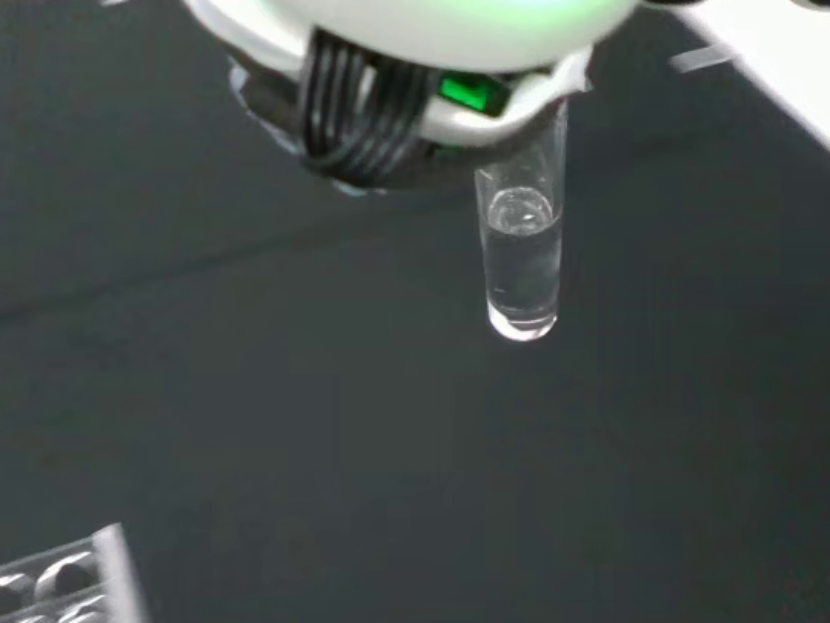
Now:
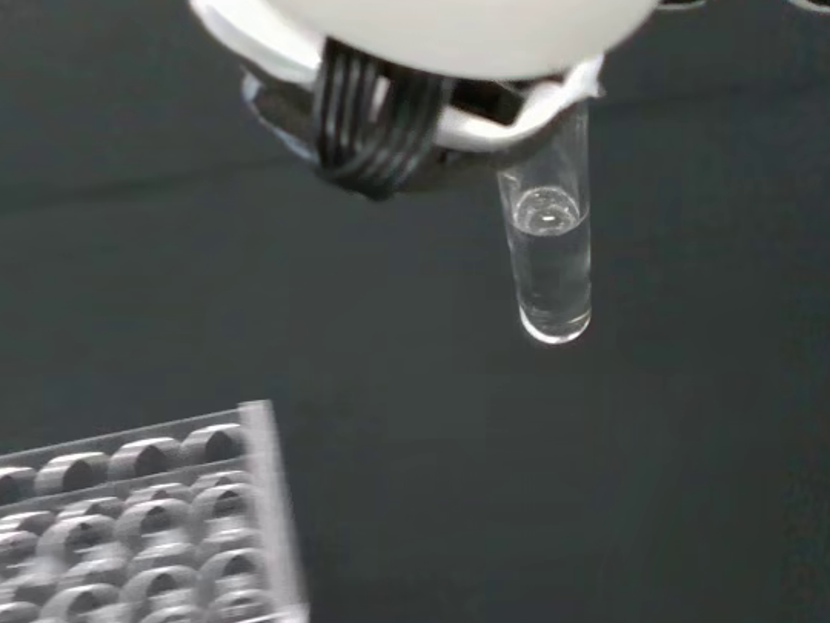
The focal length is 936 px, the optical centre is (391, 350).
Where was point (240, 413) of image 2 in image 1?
[94, 541]
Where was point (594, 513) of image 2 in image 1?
[465, 590]
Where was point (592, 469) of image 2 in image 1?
[461, 547]
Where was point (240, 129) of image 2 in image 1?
[101, 249]
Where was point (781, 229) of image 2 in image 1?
[624, 292]
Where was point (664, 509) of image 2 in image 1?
[532, 578]
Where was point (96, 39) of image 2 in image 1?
out of view
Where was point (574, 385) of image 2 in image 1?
[439, 465]
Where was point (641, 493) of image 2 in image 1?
[509, 564]
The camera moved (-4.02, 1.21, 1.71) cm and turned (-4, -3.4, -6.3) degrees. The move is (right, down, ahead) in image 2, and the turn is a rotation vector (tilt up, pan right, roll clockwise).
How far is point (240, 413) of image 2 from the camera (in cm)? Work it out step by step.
In image 1: (94, 541)
Lens distortion: small
Corrected for the turn = (94, 541) rotated by (4, 3.4, 6.3) degrees = (142, 442)
Parallax in x = 142 − 240 = -98 px
Pixels from centre = 142 − 391 = -249 px
Depth = (focal length × move right − pixels from centre × move ahead) / parallax = (936 × (-4.02) − (-249) × 1.71) / (-98) = (-3762.72 − (-425.79)) / (-98) = -3336.93 / (-98) = 34.1 cm
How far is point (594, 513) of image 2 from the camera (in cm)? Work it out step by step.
In image 1: (465, 590)
Lens distortion: small
Corrected for the turn = (465, 590) rotated by (4, 3.4, 6.3) degrees = (496, 532)
Parallax in x = 496 − 594 = -98 px
Pixels from centre = 496 − 391 = 105 px
Depth = (focal length × move right − pixels from centre × move ahead) / parallax = (936 × (-4.02) − 105 × 1.71) / (-98) = (-3762.72 − 179.55) / (-98) = -3942.27 / (-98) = 40.2 cm
